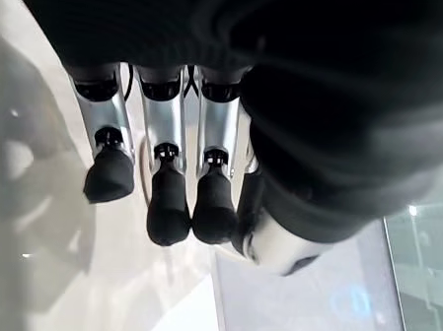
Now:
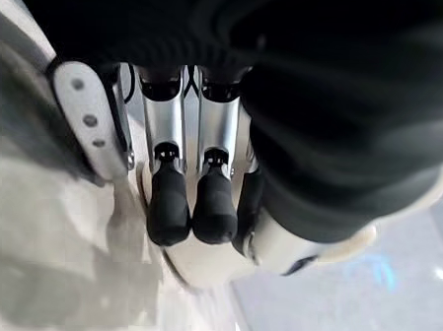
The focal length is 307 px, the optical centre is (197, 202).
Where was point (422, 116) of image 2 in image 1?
on the gripper
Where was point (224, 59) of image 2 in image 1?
on the gripper
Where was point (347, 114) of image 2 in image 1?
on the gripper
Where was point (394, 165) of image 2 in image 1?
on the gripper
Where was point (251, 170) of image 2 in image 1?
on the gripper
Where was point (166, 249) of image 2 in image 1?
hidden
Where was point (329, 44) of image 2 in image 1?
on the gripper
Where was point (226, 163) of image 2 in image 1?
on the gripper
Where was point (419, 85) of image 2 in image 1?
on the gripper
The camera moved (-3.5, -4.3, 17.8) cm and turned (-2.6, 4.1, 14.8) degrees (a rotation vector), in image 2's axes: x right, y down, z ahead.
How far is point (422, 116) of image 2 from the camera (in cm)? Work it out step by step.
Match in image 1: it moves with the camera, so can't triangulate
Depth by eye: about 4.8 cm
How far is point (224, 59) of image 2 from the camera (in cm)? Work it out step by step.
Match in image 1: it moves with the camera, so can't triangulate
Depth by eye: about 7.1 cm
